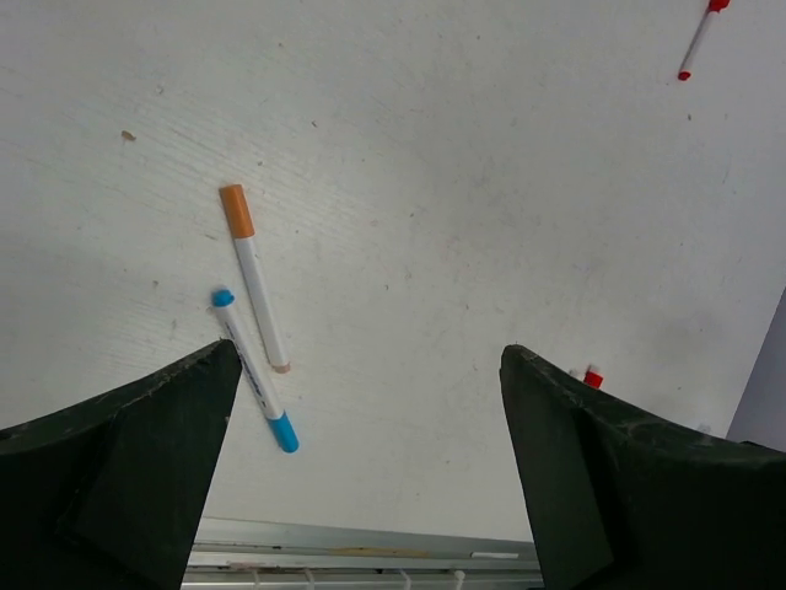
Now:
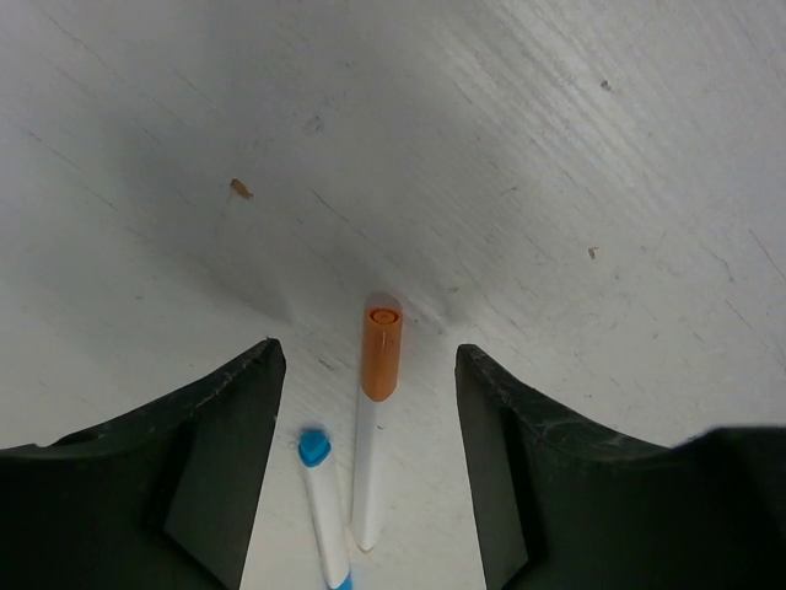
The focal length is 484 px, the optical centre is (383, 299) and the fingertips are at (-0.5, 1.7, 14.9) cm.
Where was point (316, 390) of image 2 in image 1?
[210, 258]
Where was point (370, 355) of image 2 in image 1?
[233, 215]
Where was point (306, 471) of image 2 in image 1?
[225, 311]
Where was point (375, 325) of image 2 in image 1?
[229, 194]
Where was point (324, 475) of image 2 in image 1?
[237, 313]
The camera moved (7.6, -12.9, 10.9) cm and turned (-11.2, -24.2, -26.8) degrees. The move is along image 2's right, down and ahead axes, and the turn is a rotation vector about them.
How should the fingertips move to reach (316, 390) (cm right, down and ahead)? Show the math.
Same point in image 1: (210, 258)
Lens distortion: small
Without the rotation = (210, 258) rotated by (11.2, 24.2, 26.8) degrees = (471, 139)
Shift in y = 139 - 390 = -251 px
Pixels from centre = 139 - 299 = -160 px
Depth = (focal length · move down - pixels from centre · move ahead) / shift = (484 · (-12.9) - (-160) · 10.9) / (-251) = (-6243.6 - (-1744)) / (-251) = -4499.6 / (-251) = 17.9 cm
Right of the camera = (x - centre x) · depth / focal length = (316 - 383) · 17.9 / 484 = -2.5 cm
Down from the camera = (y - centre y) · depth / focal length = (390 - 299) · 17.9 / 484 = 3.4 cm
Offset = (right, down, depth) - fingertips = (-2.5, 3.4, 17.9) - (-0.5, 1.7, 14.9) = (-2.0, 1.7, 3.0) cm
If I closed now, would that point be between the fingertips? no
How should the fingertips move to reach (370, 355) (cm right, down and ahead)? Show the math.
Same point in image 1: (233, 215)
Lens distortion: small
Without the rotation = (233, 215) rotated by (11.2, 24.2, 26.8) degrees = (512, 104)
Shift in y = 104 - 355 = -251 px
Pixels from centre = 104 - 299 = -195 px
Depth = (focal length · move down - pixels from centre · move ahead) / shift = (484 · (-12.9) - (-195) · 10.9) / (-251) = (-6243.6 - (-2125.5)) / (-251) = -4118.1 / (-251) = 16.4 cm
Right of the camera = (x - centre x) · depth / focal length = (370 - 383) · 16.4 / 484 = -0.4 cm
Down from the camera = (y - centre y) · depth / focal length = (355 - 299) · 16.4 / 484 = 1.9 cm
Offset = (right, down, depth) - fingertips = (-0.4, 1.9, 16.4) - (-0.5, 1.7, 14.9) = (0.1, 0.2, 1.5) cm
If I closed now, would that point be between the fingertips? maybe
